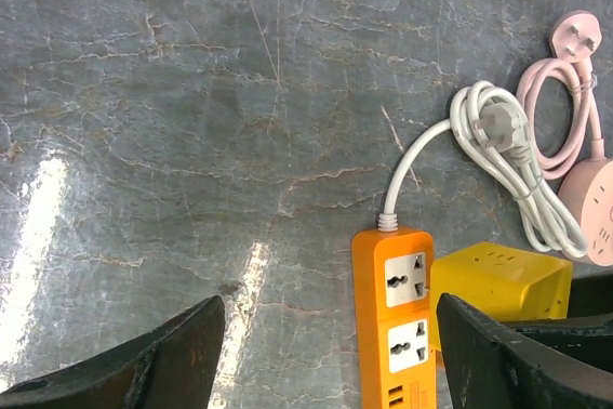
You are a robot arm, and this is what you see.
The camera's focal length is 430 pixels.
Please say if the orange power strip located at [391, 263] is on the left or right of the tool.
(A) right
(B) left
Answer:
A
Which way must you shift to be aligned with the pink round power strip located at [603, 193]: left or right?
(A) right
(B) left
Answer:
A
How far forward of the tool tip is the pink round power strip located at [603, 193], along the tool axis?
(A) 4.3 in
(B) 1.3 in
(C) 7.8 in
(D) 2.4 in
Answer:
C
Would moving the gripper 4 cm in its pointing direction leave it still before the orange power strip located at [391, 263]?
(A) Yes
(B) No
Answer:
A
